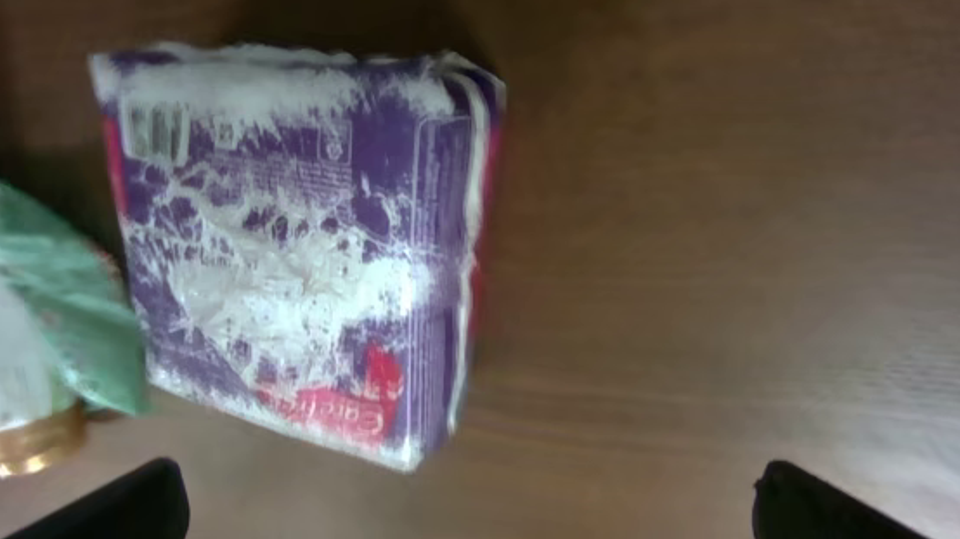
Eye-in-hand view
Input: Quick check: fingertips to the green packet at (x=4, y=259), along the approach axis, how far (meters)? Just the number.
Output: 0.151
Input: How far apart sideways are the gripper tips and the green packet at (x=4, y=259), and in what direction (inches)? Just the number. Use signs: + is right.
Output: -7.9
